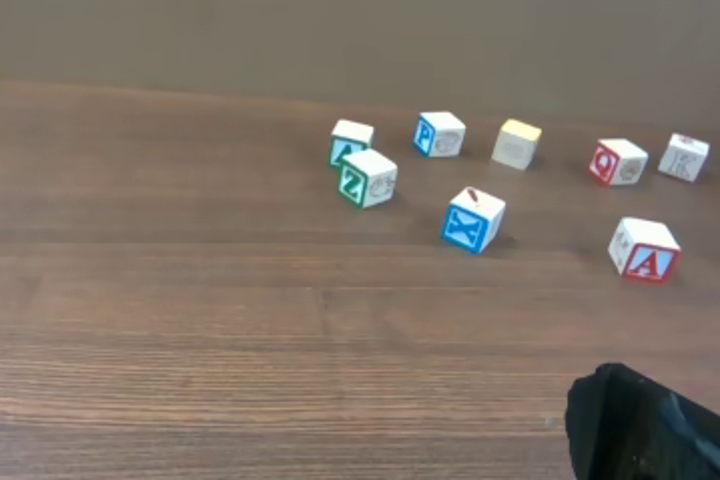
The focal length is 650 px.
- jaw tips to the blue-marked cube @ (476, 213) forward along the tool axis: 30.3 centimetres
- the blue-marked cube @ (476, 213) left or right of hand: right
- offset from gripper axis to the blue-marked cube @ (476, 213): right 13.4 centimetres and down 14.4 centimetres
